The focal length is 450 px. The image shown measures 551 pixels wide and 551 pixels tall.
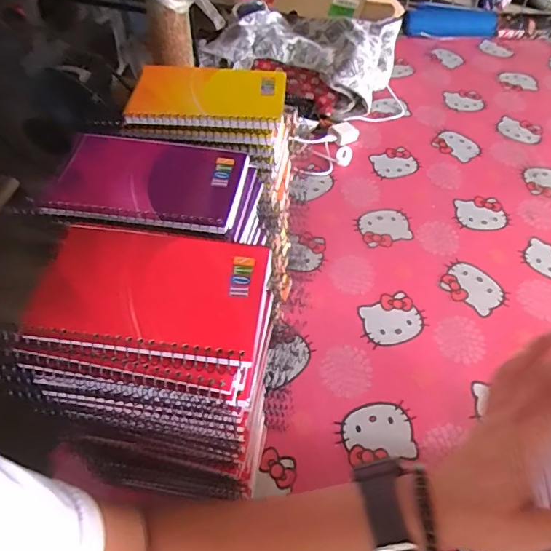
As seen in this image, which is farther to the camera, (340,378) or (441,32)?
(441,32)

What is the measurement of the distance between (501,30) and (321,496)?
3.722 feet

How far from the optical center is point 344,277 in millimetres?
632

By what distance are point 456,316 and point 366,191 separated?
25.1 centimetres

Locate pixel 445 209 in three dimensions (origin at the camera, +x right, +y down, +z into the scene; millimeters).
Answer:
(266, -102, 710)

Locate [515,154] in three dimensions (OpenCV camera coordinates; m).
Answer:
(0.422, -0.212, 0.799)

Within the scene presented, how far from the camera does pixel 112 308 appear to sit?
266 mm

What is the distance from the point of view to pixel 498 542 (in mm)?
264

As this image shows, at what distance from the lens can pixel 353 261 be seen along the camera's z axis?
65.4cm

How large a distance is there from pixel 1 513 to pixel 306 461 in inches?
12.24

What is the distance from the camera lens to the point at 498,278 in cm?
63.2

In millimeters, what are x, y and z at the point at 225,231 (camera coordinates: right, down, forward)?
(-34, -29, 307)

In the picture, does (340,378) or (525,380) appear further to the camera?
(340,378)

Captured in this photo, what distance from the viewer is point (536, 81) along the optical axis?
0.961 metres

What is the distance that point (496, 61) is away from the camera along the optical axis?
1009mm

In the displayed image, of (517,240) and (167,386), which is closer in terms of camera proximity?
(167,386)

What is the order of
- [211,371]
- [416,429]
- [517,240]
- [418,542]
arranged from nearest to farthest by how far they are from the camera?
[211,371] < [418,542] < [416,429] < [517,240]

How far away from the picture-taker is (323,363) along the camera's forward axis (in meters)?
0.551

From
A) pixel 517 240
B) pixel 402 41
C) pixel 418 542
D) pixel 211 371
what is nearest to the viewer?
pixel 211 371

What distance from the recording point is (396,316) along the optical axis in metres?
0.597

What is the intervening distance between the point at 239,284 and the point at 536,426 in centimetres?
19.2

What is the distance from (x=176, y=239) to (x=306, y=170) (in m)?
0.508

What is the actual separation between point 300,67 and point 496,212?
423 millimetres
